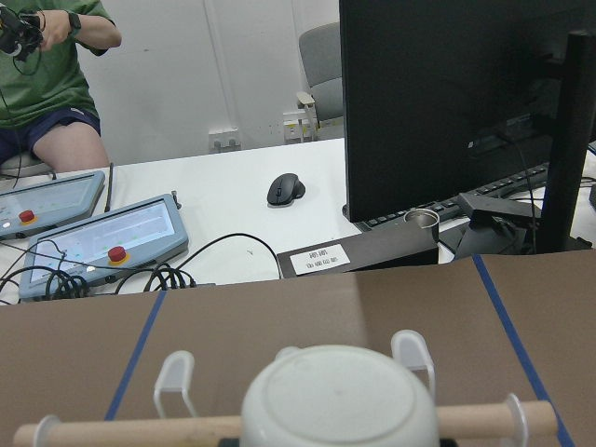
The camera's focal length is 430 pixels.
Of the white cup at [339, 396] and the surface at [63, 134], which is a longer way from the camera?
The surface at [63, 134]

In this picture, how far from the camera is the surface at [190, 304]?
21.1 inches

Estimate depth: the surface at [454, 89].
20.3 inches

How far does the surface at [518, 245] lie from the point of view of this shot?
25.2 inches

How do the surface at [295, 131] and the surface at [466, 427] compare, which is closer to the camera?
The surface at [466, 427]

What's the range from the camera to the surface at [271, 139]?
97.1 inches

Length of the straight line joining the white cup at [339, 396] and the surface at [271, 139]?
93.9 inches

